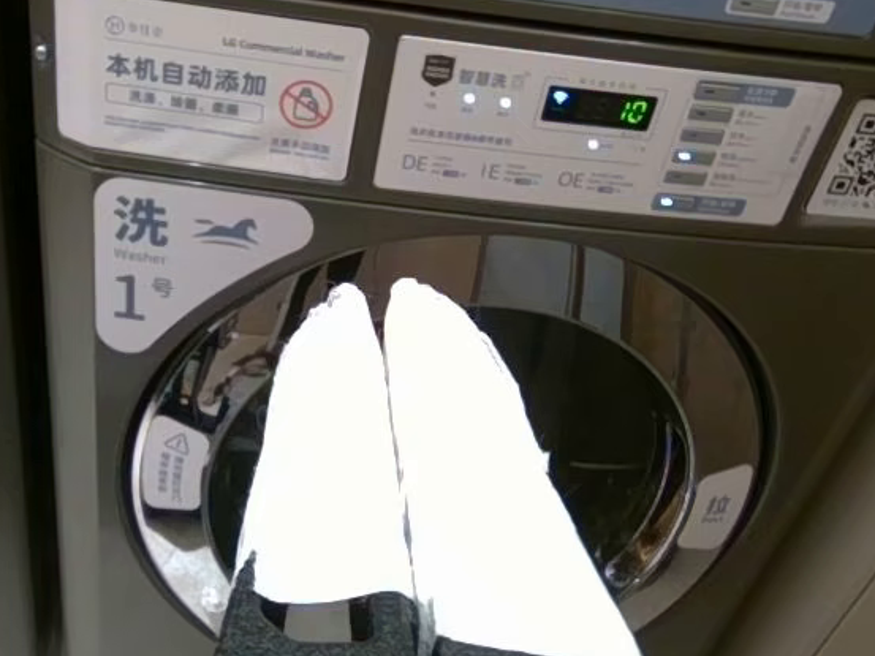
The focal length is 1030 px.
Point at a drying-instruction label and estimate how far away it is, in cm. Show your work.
Position in the image: (196, 84)
Edge pixels: (56, 61), (355, 108)
Size in the image = √((355 - 56)² + (108 - 61)²) = 303 px
Real size ≈ 18.7 cm
Distance from the camera = focal length × real size / size in the image = 1030 × 18.7 / 303 = 63.6 cm
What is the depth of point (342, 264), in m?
0.716
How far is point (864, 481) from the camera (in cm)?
91.0
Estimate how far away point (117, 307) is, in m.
0.751
